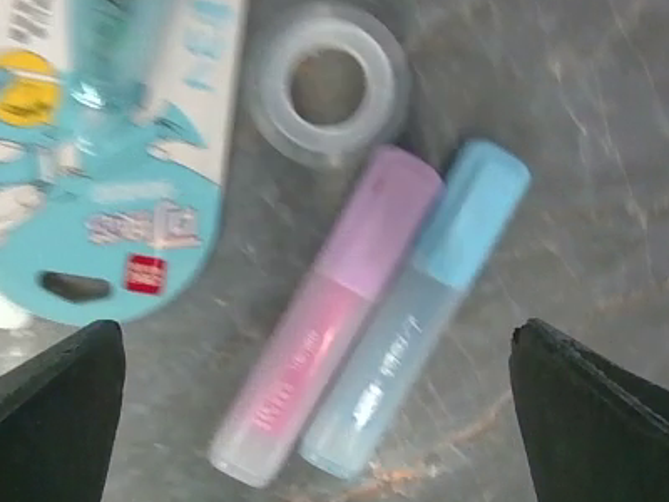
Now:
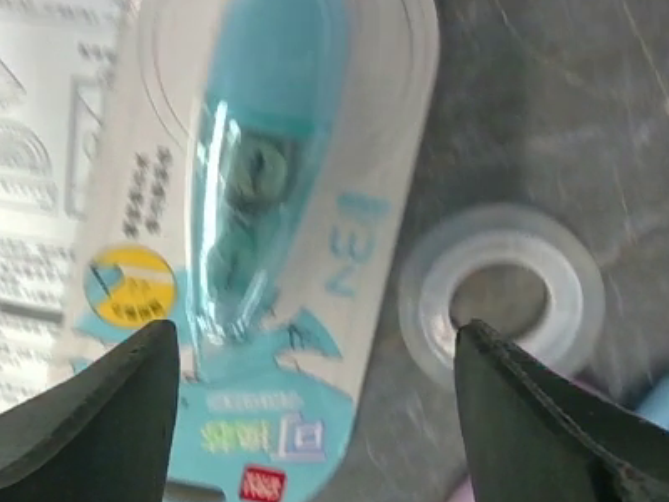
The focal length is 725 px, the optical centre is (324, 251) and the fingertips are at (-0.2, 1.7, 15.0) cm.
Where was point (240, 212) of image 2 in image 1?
out of view
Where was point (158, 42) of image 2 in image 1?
out of view
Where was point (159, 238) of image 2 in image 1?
[44, 42]
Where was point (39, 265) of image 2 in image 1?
out of view
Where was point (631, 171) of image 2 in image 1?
out of view
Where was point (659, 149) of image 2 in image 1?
out of view
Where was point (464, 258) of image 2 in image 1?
[296, 45]
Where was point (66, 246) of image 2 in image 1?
out of view
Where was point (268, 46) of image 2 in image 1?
out of view
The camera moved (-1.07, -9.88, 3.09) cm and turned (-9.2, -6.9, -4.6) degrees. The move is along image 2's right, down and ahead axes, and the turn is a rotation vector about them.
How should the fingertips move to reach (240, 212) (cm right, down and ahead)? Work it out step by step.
Match in image 1: out of view, so can't triangulate
Estimated depth ≈ 16.1 cm
Right of the camera = (x − centre x) × depth ÷ focal length = (240 − 324) × 16.1 ÷ 725 = -1.9 cm
Down from the camera = (y − centre y) × depth ÷ focal length = (212 − 251) × 16.1 ÷ 725 = -0.9 cm
From the fingertips = (right, down, depth) − fingertips = (-1.9, -0.9, 16.1) − (-0.2, 1.7, 15.0) = (-1.7, -2.6, 1.1) cm
Between the fingers? no
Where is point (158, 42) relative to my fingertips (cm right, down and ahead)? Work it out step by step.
Match in image 1: out of view, so can't triangulate
Estimated depth ≈ 16.4 cm
Right of the camera = (x − centre x) × depth ÷ focal length = (158 − 324) × 16.4 ÷ 725 = -3.8 cm
Down from the camera = (y − centre y) × depth ÷ focal length = (42 − 251) × 16.4 ÷ 725 = -4.7 cm
From the fingertips = (right, down, depth) − fingertips = (-3.8, -4.7, 16.4) − (-0.2, 1.7, 15.0) = (-3.6, -6.4, 1.4) cm
Between the fingers? no
